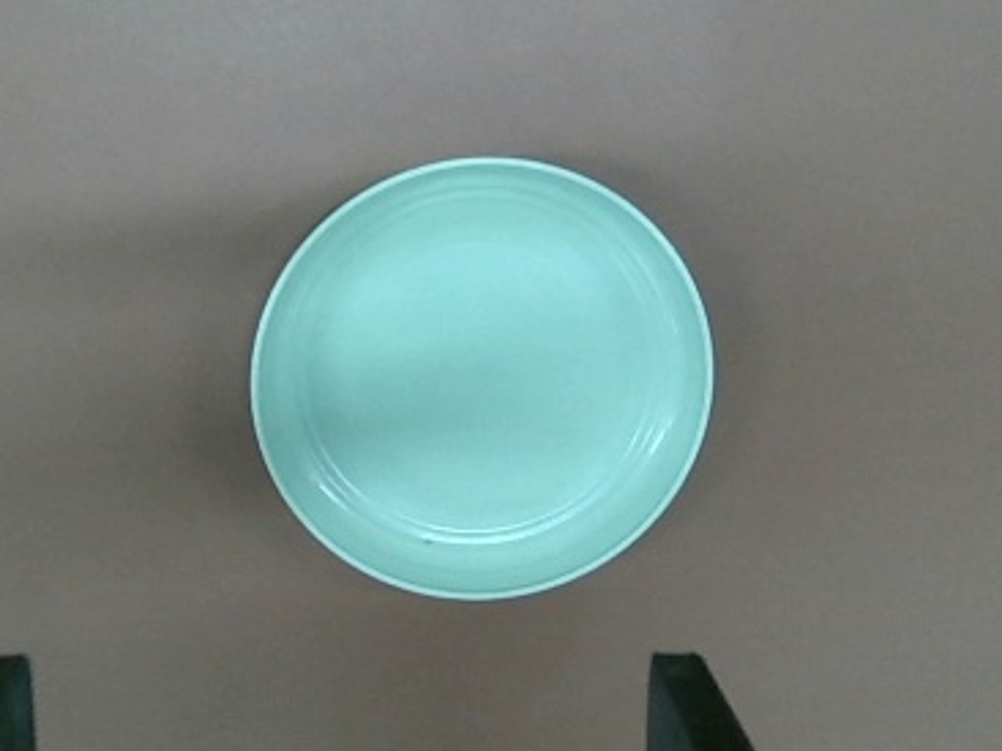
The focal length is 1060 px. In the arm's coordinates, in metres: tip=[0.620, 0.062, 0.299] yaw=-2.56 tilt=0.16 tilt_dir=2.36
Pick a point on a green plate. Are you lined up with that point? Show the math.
Green plate: pixel (484, 375)
Going straight down, the gripper lands at: (361, 258)
Gap right in the image ≈ 0.052 m
Gap up in the image ≈ -0.055 m
Image right, in the arm's axes = (cos(yaw), sin(yaw)) = (cos(-2.56), sin(-2.56)) = (-0.836, -0.549)
Image up, in the arm's axes = (-sin(yaw), cos(yaw)) = (0.549, -0.836)
Move = gap right × image right + gap up × image up = 0.052 × (-0.836, -0.549) + (-0.055) × (0.549, -0.836) = (-0.074, 0.017) m
Goal = tip + move = (0.620, 0.062) + (-0.074, 0.017) = (0.546, 0.079) m
Distance to move = √((-0.074)² + 0.017²) = 0.076 m
Lined up (within 0.02 m)? 0.076 ≥ 0.02, so no
